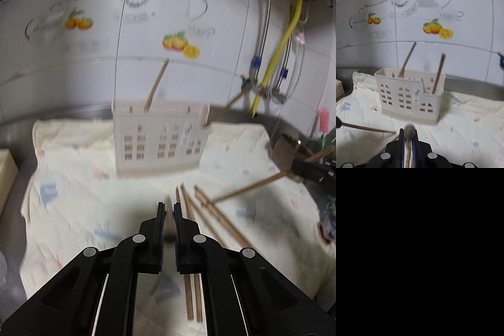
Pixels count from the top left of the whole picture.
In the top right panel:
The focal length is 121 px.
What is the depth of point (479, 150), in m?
0.260
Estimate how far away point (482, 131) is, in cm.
31.4
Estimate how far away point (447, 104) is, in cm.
40.6
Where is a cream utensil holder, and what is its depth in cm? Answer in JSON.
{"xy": [410, 98], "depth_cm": 32.5}
